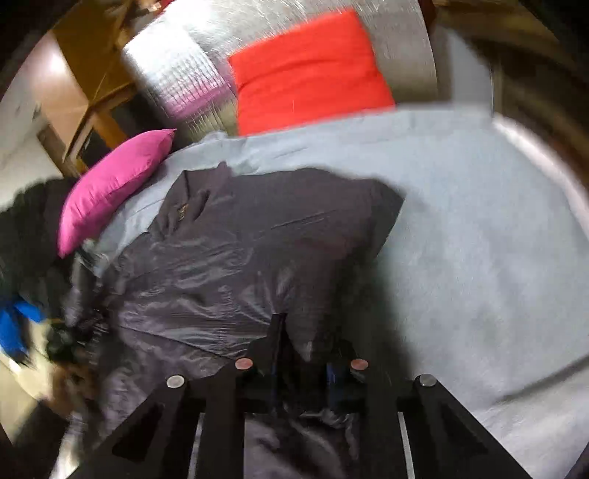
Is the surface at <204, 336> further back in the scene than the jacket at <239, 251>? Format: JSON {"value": false}
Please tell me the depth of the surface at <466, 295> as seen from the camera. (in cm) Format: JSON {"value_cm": 13.6}
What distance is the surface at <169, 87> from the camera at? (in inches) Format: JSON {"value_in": 21.1}
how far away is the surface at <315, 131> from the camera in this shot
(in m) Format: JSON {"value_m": 0.362}
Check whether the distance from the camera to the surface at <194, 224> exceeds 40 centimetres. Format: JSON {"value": false}
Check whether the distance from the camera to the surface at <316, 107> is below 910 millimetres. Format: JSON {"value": true}
